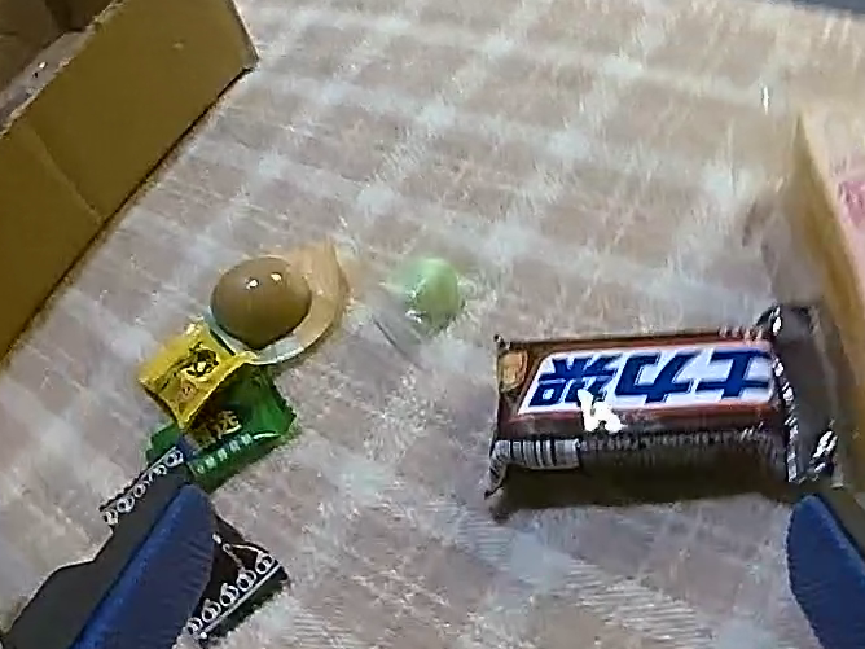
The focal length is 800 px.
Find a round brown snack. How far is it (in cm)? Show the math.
Position in the image: (262, 301)
Edges: (229, 332), (294, 267)
Size in the image = sqrt((294 - 229)**2 + (332 - 267)**2) = 92 px
Actual size ~ 2.6 cm
Depth = focal length * actual size / size in the image = 800 * 2.6 / 92 = 22.6 cm
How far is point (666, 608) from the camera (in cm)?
15.5
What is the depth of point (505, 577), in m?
0.167
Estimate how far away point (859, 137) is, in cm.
17.1
